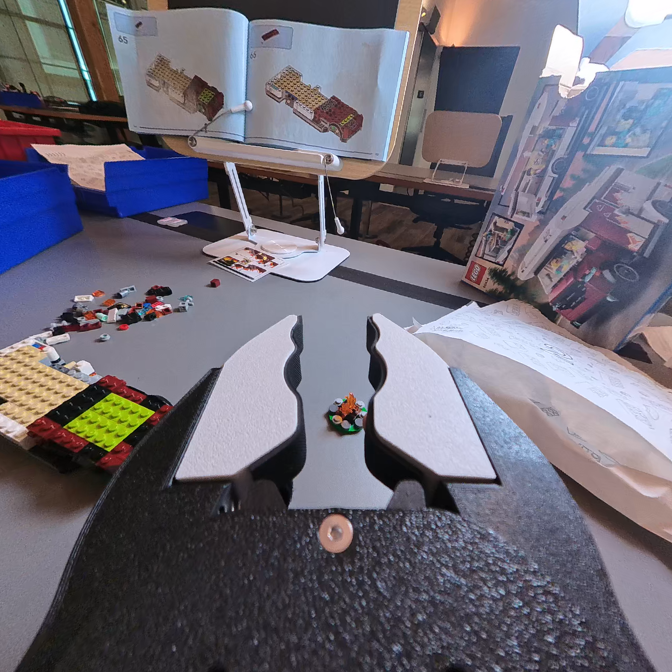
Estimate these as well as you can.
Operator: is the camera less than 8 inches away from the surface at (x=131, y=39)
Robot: No
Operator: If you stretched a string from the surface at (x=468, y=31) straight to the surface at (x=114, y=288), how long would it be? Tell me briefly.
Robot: Estimated: 241.0 inches.
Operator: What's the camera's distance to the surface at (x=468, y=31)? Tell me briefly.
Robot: Somewhere near 160.5 inches.
